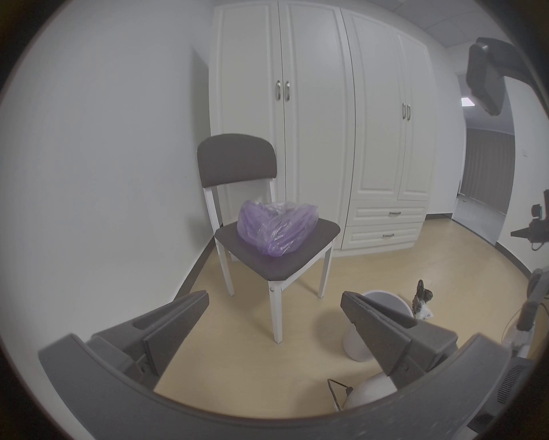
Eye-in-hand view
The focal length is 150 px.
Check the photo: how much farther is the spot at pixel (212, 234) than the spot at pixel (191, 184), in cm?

approximately 31 cm

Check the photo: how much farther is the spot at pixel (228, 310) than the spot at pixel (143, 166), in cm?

approximately 20 cm

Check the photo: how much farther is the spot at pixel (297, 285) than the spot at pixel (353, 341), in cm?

approximately 43 cm

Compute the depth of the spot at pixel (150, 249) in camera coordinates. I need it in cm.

approximately 52 cm

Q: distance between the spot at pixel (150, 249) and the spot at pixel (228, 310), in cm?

approximately 48 cm

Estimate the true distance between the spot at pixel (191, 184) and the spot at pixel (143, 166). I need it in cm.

approximately 42 cm

